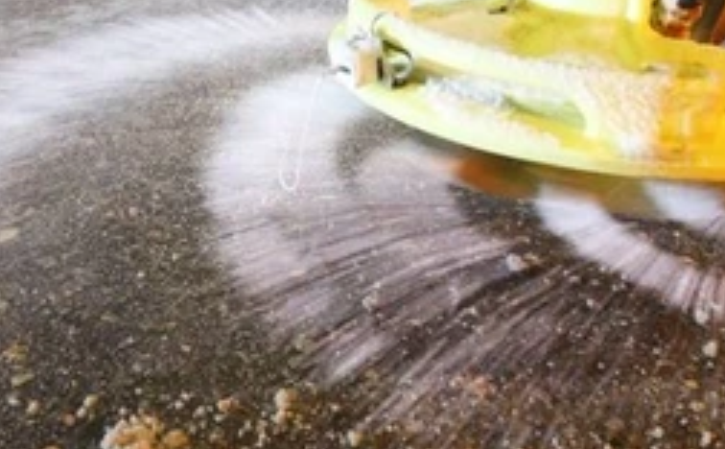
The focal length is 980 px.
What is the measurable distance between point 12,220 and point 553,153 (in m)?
1.40

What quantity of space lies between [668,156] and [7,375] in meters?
1.48

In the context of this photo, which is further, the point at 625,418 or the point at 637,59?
the point at 637,59

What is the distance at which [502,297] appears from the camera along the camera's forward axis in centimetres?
230

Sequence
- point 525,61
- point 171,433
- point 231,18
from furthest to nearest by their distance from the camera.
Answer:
point 231,18 > point 525,61 > point 171,433

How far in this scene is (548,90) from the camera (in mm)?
2321

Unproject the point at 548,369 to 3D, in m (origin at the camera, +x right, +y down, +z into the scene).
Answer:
(0.37, 0.29, 2.05)

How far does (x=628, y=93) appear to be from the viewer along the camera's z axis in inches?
88.2

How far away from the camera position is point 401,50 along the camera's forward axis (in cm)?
258

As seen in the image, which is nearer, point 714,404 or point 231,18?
point 714,404

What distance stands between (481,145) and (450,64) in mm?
242

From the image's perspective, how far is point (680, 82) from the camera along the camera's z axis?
2.25 meters

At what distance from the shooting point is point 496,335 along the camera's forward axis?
7.10 ft

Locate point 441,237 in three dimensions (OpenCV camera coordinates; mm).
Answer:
(201, 29, 2570)

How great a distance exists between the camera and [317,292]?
230 centimetres

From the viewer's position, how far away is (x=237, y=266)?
239 centimetres

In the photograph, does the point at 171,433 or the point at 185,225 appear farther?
the point at 185,225

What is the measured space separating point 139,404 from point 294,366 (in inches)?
12.6

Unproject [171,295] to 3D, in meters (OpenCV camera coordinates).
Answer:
(-0.44, 0.16, 2.26)

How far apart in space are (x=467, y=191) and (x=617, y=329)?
75cm

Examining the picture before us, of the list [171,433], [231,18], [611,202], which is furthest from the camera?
[231,18]

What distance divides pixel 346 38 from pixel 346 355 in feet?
3.27

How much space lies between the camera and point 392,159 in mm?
3039
